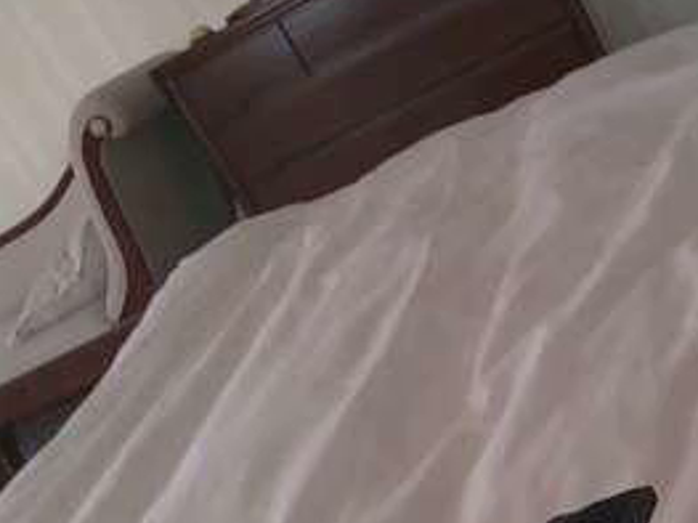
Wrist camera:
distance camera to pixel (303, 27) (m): 2.98
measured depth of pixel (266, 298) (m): 1.21
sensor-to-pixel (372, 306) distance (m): 0.95
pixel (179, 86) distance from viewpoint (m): 3.11
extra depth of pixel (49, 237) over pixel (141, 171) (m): 0.62
